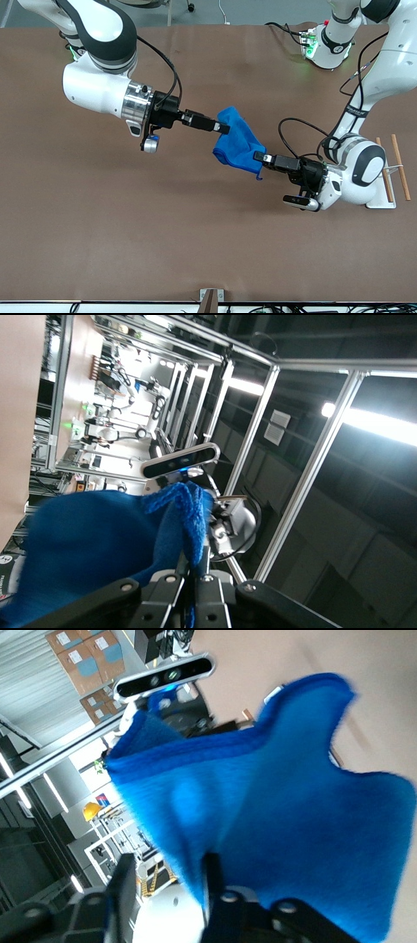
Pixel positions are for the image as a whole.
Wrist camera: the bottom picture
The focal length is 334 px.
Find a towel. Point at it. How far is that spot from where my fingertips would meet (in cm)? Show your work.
Where the fingertips would meet: pixel (168, 871), depth ~ 16.4 cm
Towel: pixel (283, 817), depth ~ 16.9 cm
Forward = object depth - fingertip depth = 16.9 - 16.4 = 0.5 cm
Right of the fingertips ~ 5.8 cm
Down from the fingertips ~ -2.5 cm
Total distance = sqrt(forward**2 + right**2 + down**2) = sqrt(0.5**2 + 5.8**2 + (-2.5)**2) = 6.3 cm
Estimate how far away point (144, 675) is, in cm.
31.2
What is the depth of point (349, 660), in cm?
59.2
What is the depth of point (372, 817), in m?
0.172
